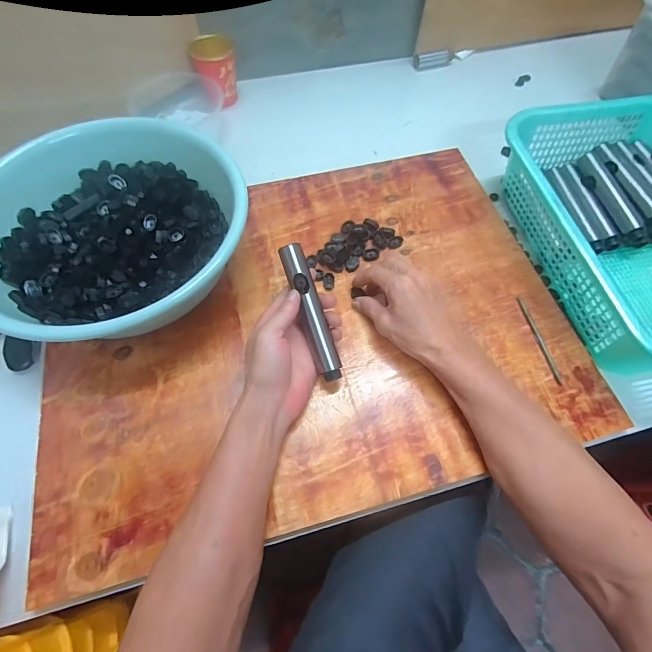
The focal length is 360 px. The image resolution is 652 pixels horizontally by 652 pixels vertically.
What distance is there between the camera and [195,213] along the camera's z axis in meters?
0.48

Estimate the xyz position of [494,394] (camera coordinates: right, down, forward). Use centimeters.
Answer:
(16.3, 6.7, 35.3)

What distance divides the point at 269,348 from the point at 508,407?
0.770ft

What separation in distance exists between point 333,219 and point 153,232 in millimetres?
238

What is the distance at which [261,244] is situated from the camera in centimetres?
49.3

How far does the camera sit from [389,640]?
0.35 meters

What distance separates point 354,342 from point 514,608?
90.1 cm

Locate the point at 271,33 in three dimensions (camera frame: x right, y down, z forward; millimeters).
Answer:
(-92, -494, 614)

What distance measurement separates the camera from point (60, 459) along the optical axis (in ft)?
1.19

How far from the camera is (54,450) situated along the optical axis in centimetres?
36.8

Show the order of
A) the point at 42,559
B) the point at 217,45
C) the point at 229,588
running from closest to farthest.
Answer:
1. the point at 229,588
2. the point at 42,559
3. the point at 217,45

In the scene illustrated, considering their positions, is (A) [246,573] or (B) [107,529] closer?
(A) [246,573]

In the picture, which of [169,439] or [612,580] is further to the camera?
[169,439]

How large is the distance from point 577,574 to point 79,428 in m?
0.49

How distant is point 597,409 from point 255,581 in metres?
0.39

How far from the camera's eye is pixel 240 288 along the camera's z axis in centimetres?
45.8

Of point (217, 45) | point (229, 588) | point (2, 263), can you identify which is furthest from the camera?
point (217, 45)

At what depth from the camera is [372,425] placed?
1.274ft

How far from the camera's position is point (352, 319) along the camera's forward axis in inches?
17.36

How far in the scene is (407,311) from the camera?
14.83 inches

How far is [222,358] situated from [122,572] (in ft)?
0.71

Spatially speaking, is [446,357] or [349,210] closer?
[446,357]

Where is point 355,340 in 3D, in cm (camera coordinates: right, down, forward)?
(3.5, 1.7, 42.9)
